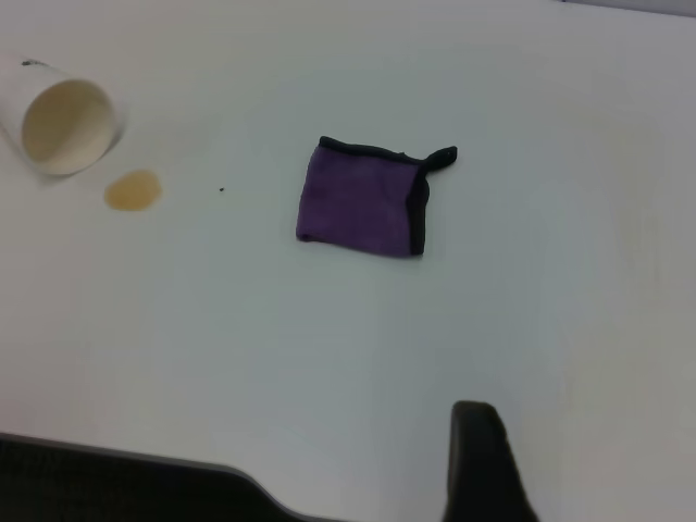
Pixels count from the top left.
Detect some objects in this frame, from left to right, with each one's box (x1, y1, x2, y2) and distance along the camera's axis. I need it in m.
- white cup: [0, 52, 119, 175], 0.604 m
- purple cloth: [297, 137, 457, 258], 0.586 m

